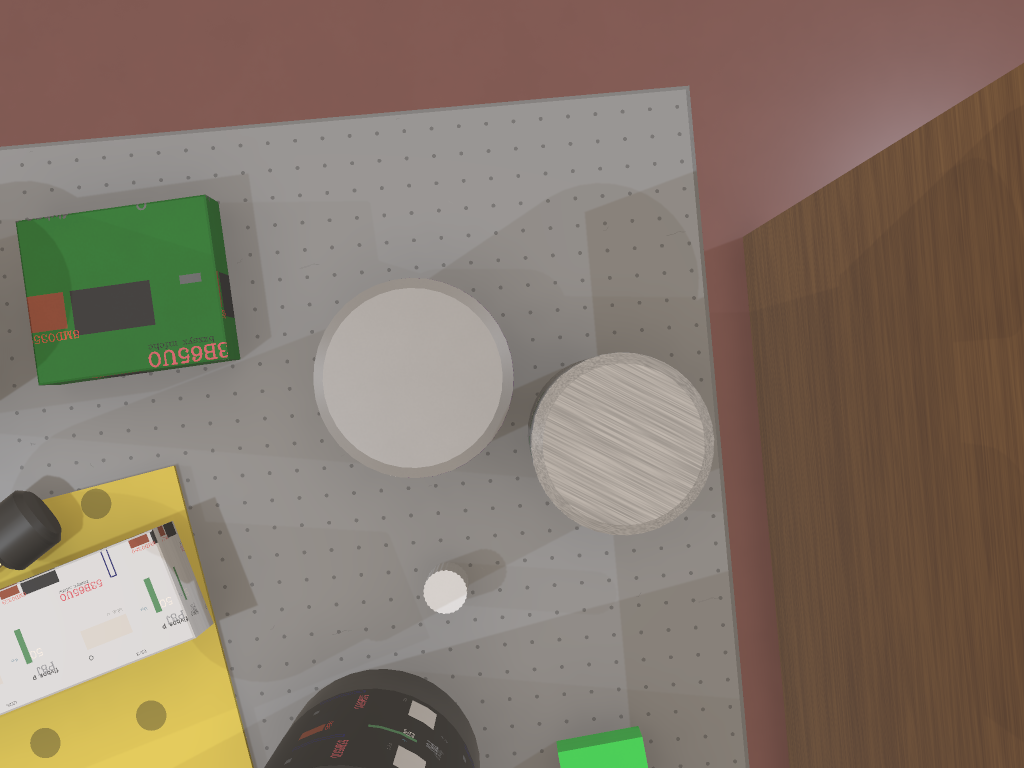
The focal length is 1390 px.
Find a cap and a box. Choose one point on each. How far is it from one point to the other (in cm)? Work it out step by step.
Cap: at (446, 588), depth ≈ 59.5 cm
Box: at (127, 290), depth ≈ 59.3 cm
Gap across the image ≈ 18.6 cm
Depth gap = 59.5 - 59.3 = 0.2 cm
Total distance = sqrt(gap across the image^2 + depth gap^2) = sqrt(18.6^2 + 0.2^2) = 18.6 cm
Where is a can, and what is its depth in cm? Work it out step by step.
Position in the image: (413, 377)
Edge pixels: (313, 378), (513, 378)
Size in pixels = 513 - 313 = 200 px
Real size ≈ 7.3 cm
Distance from the camera = focal length * real size / size in pixels = 1390 * 7.3 / 200 = 50.7 cm
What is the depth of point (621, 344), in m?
0.621
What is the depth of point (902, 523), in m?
0.985
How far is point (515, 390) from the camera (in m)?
0.621
